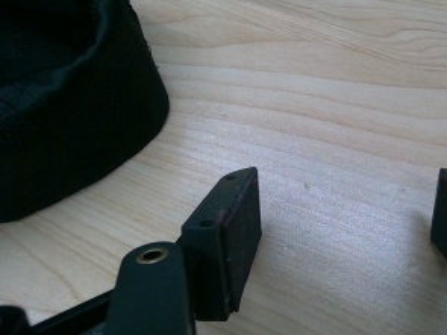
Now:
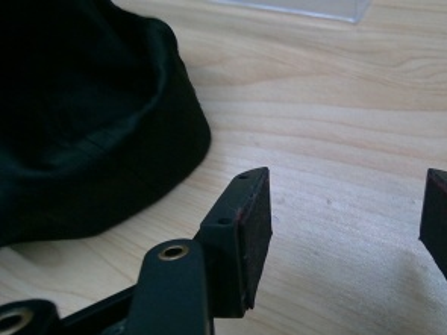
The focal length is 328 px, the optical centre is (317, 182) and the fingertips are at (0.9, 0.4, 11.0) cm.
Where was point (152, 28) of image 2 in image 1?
out of view
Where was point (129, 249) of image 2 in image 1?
[60, 238]
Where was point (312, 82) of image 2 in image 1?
[291, 49]
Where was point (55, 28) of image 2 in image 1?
out of view
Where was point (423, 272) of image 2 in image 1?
[413, 270]
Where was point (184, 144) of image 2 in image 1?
[135, 113]
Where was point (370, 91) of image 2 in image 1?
[356, 63]
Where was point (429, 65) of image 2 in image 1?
[422, 38]
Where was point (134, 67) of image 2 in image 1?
[69, 12]
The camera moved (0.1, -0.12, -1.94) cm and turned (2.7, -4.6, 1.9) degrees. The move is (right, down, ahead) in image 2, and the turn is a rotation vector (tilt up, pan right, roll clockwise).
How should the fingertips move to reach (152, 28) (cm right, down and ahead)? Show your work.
In image 1: out of view, so can't triangulate
Depth by eye: about 14.0 cm
Right of the camera = (x - centre x) * depth / focal length = (152 - 317) * 14.0 / 328 = -7.0 cm
Down from the camera = (y - centre y) * depth / focal length = (28 - 182) * 14.0 / 328 = -6.6 cm
From the fingertips = (right, down, depth) - fingertips = (-7.0, -6.6, 14.0) - (0.9, 0.4, 11.0) = (-7.9, -7.0, 3.0) cm
Would the fingertips close on that exact spot? no
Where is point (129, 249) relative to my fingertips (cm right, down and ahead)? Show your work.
In image 1: (60, 238)
Lens distortion: small
With the camera's turn undone = (60, 238) rotated by (-2.7, 4.6, -1.9) degrees = (100, 258)
Disparity in x = 100 - 129 = -29 px
Pixels from centre = 100 - 317 = -217 px
Depth = (focal length * move right - pixels from centre * move ahead) / disparity = (328 * 0.1 - (-217) * (-1.94)) / (-29) = (32.8 - 420.98) / (-29) = -388.18 / (-29) = 13.4 cm
Right of the camera = (x - centre x) * depth / focal length = (129 - 317) * 13.4 / 328 = -7.7 cm
Down from the camera = (y - centre y) * depth / focal length = (249 - 182) * 13.4 / 328 = 2.7 cm
From the fingertips = (right, down, depth) - fingertips = (-7.7, 2.7, 13.4) - (0.9, 0.4, 11.0) = (-8.6, 2.3, 2.4) cm
Would the fingertips close on that exact spot? no
